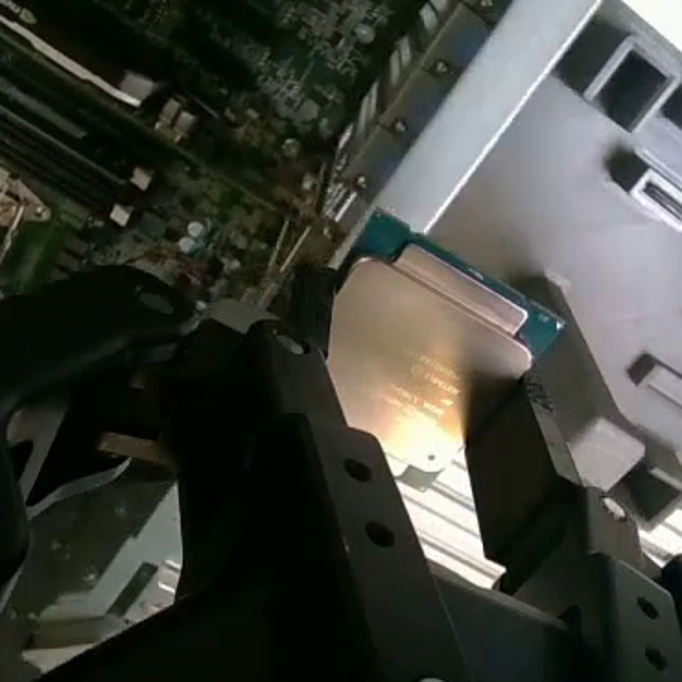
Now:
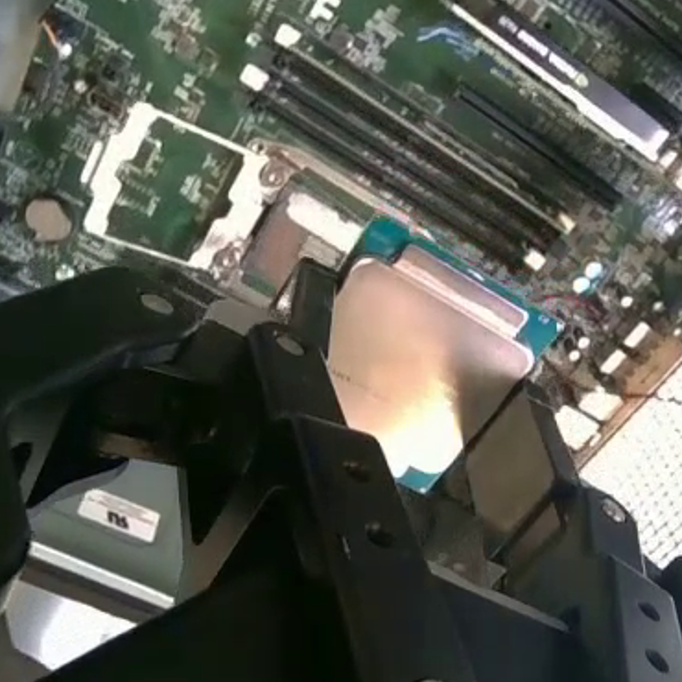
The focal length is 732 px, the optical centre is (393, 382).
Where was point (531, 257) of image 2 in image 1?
[114, 212]
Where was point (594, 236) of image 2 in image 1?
[199, 197]
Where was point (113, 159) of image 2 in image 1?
out of view
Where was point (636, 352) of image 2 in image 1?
hidden
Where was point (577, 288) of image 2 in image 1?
[183, 248]
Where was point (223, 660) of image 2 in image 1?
on the gripper
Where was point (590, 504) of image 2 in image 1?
on the gripper
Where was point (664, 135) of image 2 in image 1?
[137, 79]
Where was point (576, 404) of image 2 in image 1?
hidden
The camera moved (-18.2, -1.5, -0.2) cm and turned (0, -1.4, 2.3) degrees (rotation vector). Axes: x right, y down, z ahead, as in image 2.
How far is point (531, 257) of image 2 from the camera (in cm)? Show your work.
Same point in image 1: (114, 212)
Lens distortion: small
With the camera's turn undone = (114, 212) rotated by (0, 1.4, -2.3) degrees = (128, 224)
Shift in x = 128 - 531 = -403 px
Pixels from centre = 128 - 393 = -265 px
Depth = (focal length * move right - pixels from centre * move ahead) / shift = (732 * (-18.2) - (-265) * (-0.2)) / (-403) = (-13322.4 - 53) / (-403) = -13375.4 / (-403) = 33.2 cm
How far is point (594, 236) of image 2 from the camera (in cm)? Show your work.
Same point in image 1: (199, 197)
Lens distortion: small
With the camera's turn undone = (199, 197) rotated by (0, 1.4, -2.3) degrees = (211, 206)
Shift in x = 211 - 594 = -383 px
Pixels from centre = 211 - 393 = -182 px
Depth = (focal length * move right - pixels from centre * move ahead) / shift = (732 * (-18.2) - (-182) * (-0.2)) / (-383) = (-13322.4 - 36.4) / (-383) = -13358.8 / (-383) = 34.9 cm
